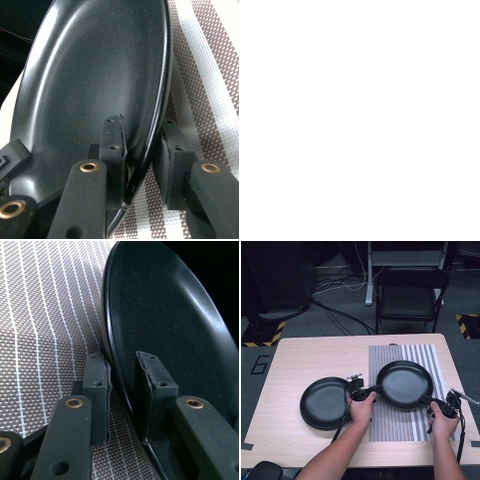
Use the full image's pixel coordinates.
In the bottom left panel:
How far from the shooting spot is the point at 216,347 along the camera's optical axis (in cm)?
24.0

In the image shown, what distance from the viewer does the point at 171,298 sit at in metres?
0.221

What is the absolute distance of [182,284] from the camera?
0.237 metres

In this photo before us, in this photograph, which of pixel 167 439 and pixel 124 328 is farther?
pixel 124 328

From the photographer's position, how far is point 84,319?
173 millimetres

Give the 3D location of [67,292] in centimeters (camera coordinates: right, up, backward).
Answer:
(-4.3, 5.5, -17.2)

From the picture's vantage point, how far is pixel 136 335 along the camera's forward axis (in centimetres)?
17.2

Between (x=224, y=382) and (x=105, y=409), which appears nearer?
(x=105, y=409)

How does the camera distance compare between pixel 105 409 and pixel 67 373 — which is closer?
pixel 105 409

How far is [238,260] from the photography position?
21.9cm

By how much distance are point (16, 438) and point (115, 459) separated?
0.096m

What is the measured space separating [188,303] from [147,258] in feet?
0.228

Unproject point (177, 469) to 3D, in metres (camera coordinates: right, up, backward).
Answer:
(0.018, -0.035, -0.070)

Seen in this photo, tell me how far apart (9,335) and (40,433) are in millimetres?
74

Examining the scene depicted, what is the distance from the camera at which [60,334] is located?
14.8 centimetres

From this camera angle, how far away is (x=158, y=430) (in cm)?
8.1

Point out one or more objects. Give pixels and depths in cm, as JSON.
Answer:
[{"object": "plate", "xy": [170, 326], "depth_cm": 20.7}]

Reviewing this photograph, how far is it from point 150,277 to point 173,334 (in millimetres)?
57
